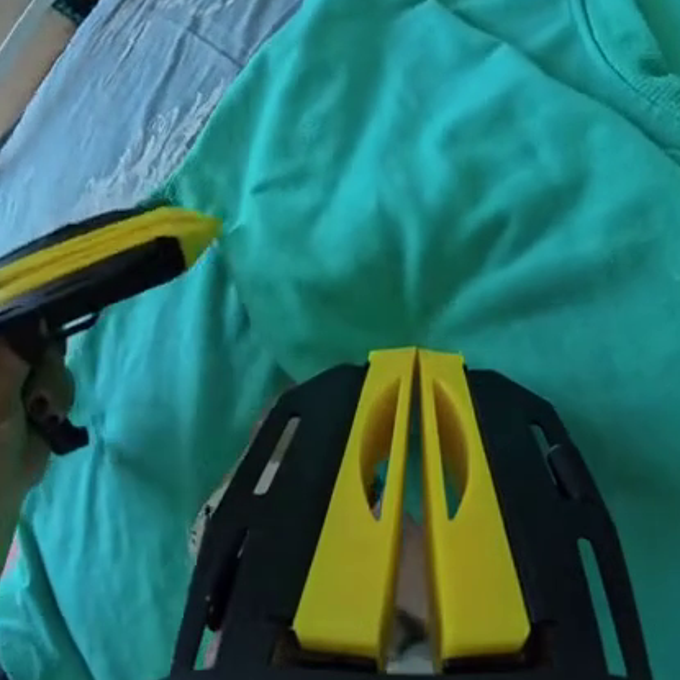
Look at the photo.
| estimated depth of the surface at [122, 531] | 14.6 inches |
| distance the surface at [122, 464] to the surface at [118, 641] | 6.7 inches |
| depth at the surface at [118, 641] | 13.8 inches |
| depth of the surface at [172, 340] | 14.7 inches |
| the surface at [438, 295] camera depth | 9.5 inches |
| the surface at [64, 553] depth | 16.2 inches |
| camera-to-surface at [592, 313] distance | 7.8 inches |
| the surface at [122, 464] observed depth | 15.2 inches |
